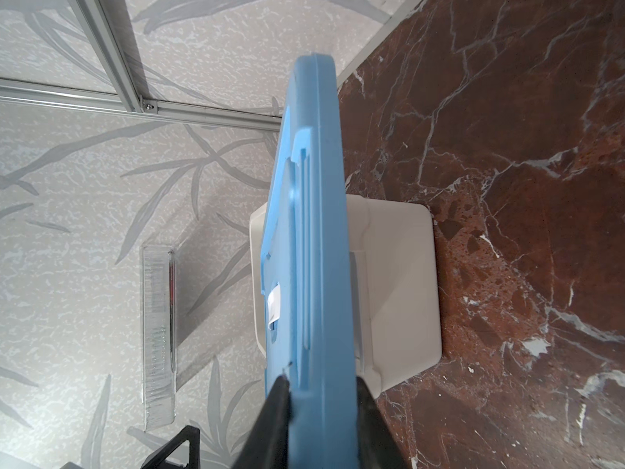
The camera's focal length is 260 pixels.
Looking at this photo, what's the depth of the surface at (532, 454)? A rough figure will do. 236 millimeters
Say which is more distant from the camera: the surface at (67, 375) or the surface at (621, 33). the surface at (67, 375)
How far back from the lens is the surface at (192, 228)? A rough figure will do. 681 millimeters
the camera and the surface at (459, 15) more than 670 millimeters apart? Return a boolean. false
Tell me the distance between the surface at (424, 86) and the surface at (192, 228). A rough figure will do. 590 millimeters
